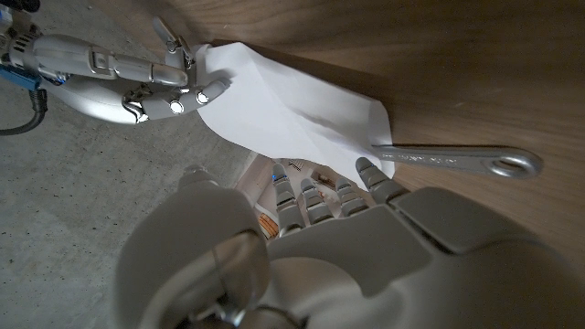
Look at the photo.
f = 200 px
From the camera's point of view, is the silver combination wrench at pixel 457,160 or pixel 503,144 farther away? silver combination wrench at pixel 457,160
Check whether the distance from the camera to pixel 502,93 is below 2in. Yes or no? No
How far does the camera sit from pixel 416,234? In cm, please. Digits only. 6.0
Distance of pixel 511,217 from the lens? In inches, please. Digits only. 7.0
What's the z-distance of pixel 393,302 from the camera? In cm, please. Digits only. 5.0
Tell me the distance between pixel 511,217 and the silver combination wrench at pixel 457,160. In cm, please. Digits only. 9.5
